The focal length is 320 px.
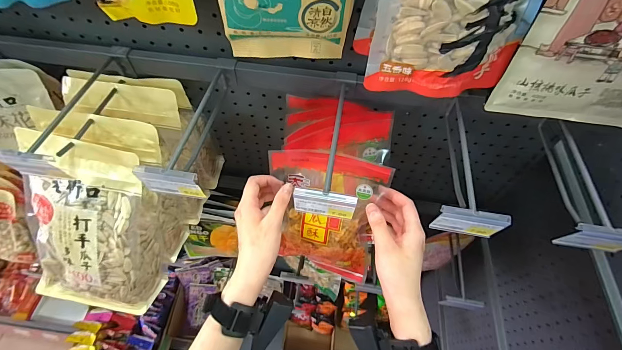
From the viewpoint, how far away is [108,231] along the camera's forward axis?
0.406 m

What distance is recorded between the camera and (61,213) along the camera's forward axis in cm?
40.0

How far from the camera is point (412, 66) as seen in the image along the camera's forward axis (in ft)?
0.996

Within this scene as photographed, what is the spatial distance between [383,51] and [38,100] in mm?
494

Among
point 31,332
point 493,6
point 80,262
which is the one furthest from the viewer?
point 31,332

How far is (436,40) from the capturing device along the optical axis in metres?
0.282

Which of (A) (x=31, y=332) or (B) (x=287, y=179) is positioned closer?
(B) (x=287, y=179)

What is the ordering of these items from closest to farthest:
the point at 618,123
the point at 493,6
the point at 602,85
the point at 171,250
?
the point at 493,6 < the point at 602,85 < the point at 618,123 < the point at 171,250

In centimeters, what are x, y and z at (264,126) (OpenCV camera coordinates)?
(-8.2, -8.4, 55.7)

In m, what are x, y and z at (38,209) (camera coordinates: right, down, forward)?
(-0.353, 0.045, 0.410)

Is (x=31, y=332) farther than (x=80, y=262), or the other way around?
(x=31, y=332)

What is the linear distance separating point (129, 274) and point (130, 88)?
0.254 m

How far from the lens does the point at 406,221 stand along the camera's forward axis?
14.54 inches

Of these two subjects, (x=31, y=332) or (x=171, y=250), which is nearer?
(x=171, y=250)

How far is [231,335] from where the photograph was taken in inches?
13.86

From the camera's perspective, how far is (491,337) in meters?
0.745

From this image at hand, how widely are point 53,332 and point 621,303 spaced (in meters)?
1.713

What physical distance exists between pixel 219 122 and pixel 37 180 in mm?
262

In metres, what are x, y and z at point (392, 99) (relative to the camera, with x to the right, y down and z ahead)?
(0.116, -0.107, 0.454)

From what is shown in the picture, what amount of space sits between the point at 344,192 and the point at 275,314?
178 mm

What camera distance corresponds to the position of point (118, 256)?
1.358 ft

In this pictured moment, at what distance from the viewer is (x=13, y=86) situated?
0.450 metres

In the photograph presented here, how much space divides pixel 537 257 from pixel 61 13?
0.895 metres
